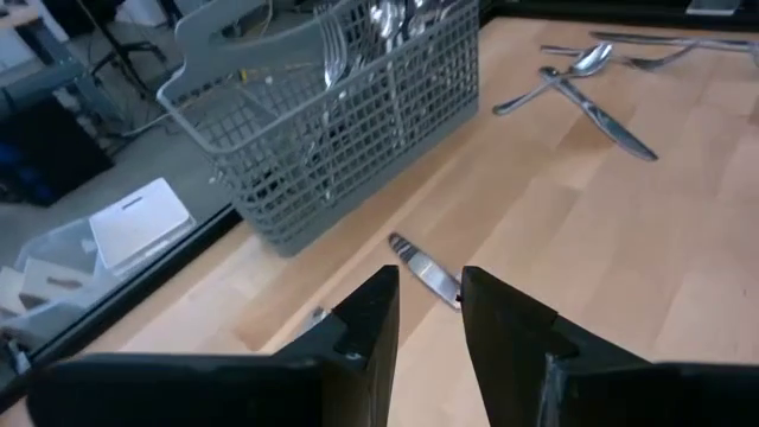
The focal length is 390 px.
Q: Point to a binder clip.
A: Not in view
